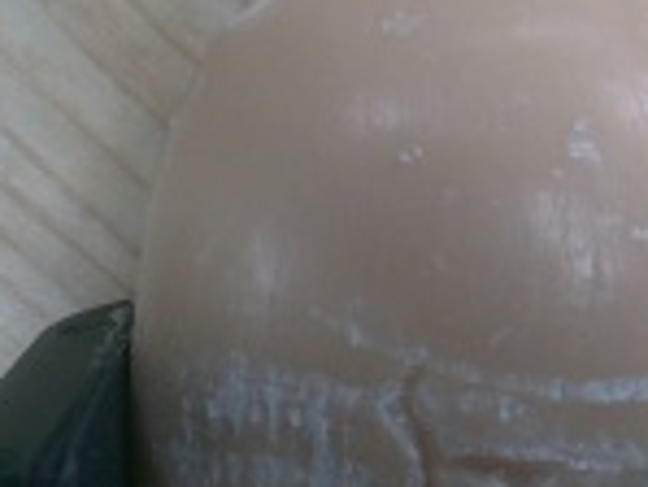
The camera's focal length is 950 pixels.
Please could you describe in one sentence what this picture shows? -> The picture shows a blurry close-up of a smooth, shiny, brownish rounded object with whitish marks and creases, next to a dark gripper finger and above a pale surface with diagonal lines.
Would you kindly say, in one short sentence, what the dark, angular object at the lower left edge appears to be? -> It appears to be part of the gripper's finger or jaw.
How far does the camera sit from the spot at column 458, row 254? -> 6.6 cm.
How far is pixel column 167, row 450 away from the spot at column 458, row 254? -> 3.0 cm.
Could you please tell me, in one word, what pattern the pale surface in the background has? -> Striped
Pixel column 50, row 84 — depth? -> 9.6 cm.
